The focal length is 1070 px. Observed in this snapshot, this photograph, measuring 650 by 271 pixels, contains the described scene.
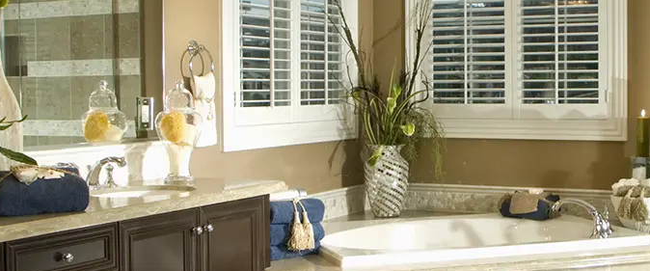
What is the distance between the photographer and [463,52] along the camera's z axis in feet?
17.2

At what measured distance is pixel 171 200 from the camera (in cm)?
324

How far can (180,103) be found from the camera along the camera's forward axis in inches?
150

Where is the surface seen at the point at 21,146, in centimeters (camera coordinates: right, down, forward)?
(-88, 3, 319)

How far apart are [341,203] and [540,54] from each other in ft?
3.94

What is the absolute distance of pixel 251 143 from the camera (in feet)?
14.6

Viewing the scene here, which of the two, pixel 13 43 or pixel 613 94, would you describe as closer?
pixel 13 43

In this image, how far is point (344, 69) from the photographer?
5.18 metres

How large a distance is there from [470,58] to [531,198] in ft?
2.68

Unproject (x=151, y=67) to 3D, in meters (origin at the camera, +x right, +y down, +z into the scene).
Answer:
(-0.61, -0.24, 3.84)

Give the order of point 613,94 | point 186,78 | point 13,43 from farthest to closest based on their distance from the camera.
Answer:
point 613,94
point 186,78
point 13,43

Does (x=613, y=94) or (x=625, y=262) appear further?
(x=613, y=94)

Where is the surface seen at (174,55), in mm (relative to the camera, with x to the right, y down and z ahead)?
(-547, -292, 3952)

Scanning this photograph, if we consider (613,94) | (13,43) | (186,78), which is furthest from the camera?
(613,94)

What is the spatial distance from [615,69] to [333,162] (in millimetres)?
1410

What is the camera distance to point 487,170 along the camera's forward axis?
17.2 ft

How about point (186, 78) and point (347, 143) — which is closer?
point (186, 78)

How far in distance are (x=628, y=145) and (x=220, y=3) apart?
2.03m

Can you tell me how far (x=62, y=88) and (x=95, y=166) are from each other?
27 centimetres

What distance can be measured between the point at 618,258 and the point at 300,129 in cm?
155

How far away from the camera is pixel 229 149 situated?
4302mm

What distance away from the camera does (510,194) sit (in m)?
4.94

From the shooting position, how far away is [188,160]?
12.2 feet
